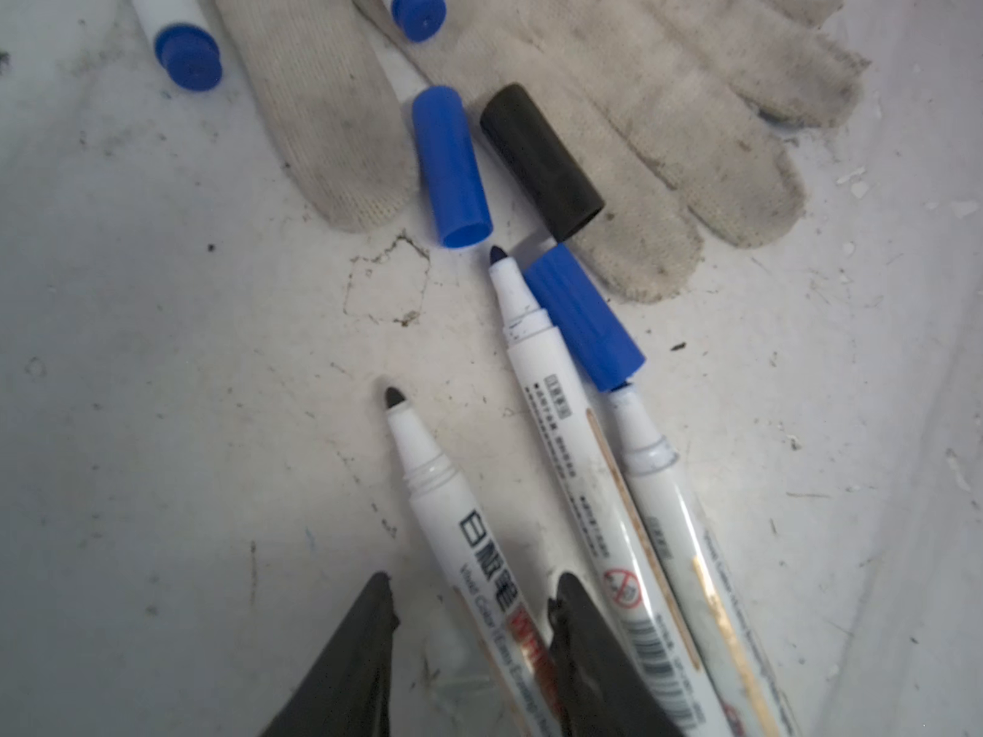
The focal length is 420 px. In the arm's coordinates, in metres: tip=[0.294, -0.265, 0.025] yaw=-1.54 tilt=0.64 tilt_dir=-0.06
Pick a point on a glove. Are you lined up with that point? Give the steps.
Glove: at (666, 128)
Spot straight below the gripper: (474, 602)
Offset right in the image ≈ 0.052 m
Offset up in the image ≈ 0.111 m
Image right, in the arm's axes = (cos(yaw), sin(yaw)) = (cos(-1.54), sin(-1.54)) = (0.031, -1.000)
Image up, in the arm's axes = (-sin(yaw), cos(yaw)) = (1.000, 0.031)
Move = offset right * image right + offset up * image up = 0.052 * (0.031, -1.000) + 0.111 * (1.000, 0.031) = (0.113, -0.049) m
Goal = tip + move = (0.294, -0.265) + (0.113, -0.049) = (0.407, -0.314) m
Length of the move = sqrt(0.113^2 + (-0.049)^2) = 0.123 m
Lined up (within 0.02 m)? 0.123 >= 0.02, so no
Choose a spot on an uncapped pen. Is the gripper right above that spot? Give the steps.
Uncapped pen: at (442, 505)
Spot straight below the gripper: (474, 602)
Offset right in the image ≈ -0.007 m
Offset up in the image ≈ 0.020 m
Image right, in the arm's axes = (cos(yaw), sin(yaw)) = (cos(-1.54), sin(-1.54)) = (0.031, -1.000)
Image up, in the arm's axes = (-sin(yaw), cos(yaw)) = (1.000, 0.031)
Move = offset right * image right + offset up * image up = -0.007 * (0.031, -1.000) + 0.020 * (1.000, 0.031) = (0.020, 0.008) m
Goal = tip + move = (0.294, -0.265) + (0.020, 0.008) = (0.314, -0.257) m
Length of the move = sqrt(0.020^2 + 0.008^2) = 0.022 m
Lined up (within 0.02 m)? 0.022 >= 0.02, so no
